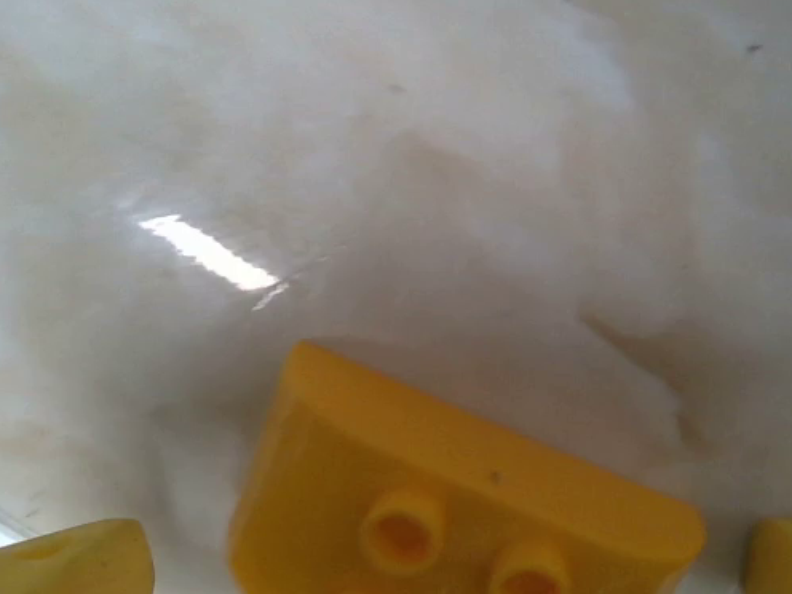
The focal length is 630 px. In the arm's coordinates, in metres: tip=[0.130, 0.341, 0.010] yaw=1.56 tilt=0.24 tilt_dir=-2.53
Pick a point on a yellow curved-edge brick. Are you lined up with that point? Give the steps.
Yellow curved-edge brick: pixel (446, 537)
Where the gripper would land: (449, 550)
Offset right in the image ≈ 0.002 m
Offset up in the image ≈ 0.012 m
Image right, in the arm's axes = (cos(yaw), sin(yaw)) = (cos(1.56), sin(1.56)) = (0.011, 1.000)
Image up, in the arm's axes = (-sin(yaw), cos(yaw)) = (-1.000, 0.011)
Move = offset right × image right + offset up × image up = 0.002 × (0.011, 1.000) + 0.012 × (-1.000, 0.011) = (-0.012, 0.002) m
New position = tip + move = (0.130, 0.341) + (-0.012, 0.002) = (0.118, 0.343) m
Length of the move = √((-0.012)² + 0.002²) = 0.012 m
Lined up (within 0.02 m)? 0.012 < 0.02, so yes
